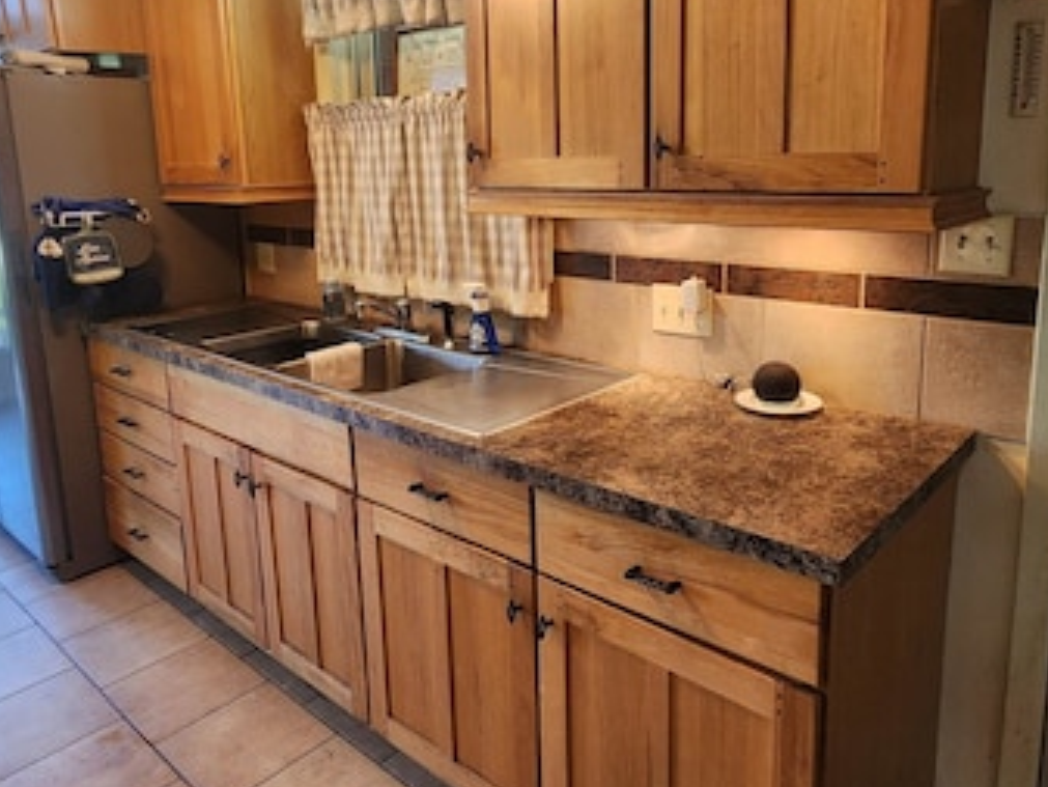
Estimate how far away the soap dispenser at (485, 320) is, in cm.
219.1
